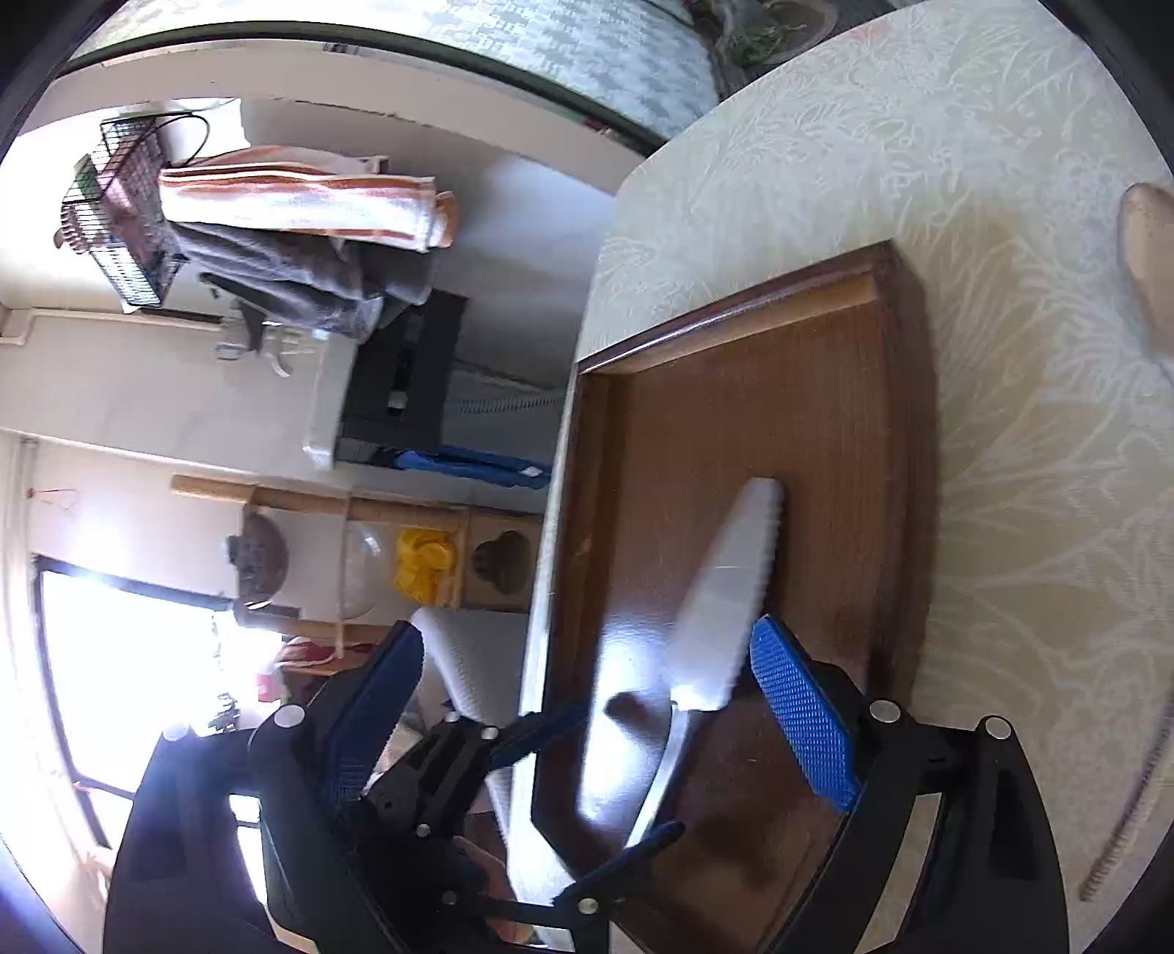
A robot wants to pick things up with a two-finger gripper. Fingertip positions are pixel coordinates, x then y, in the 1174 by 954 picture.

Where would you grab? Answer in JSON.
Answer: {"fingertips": [[652, 321], [692, 382]]}

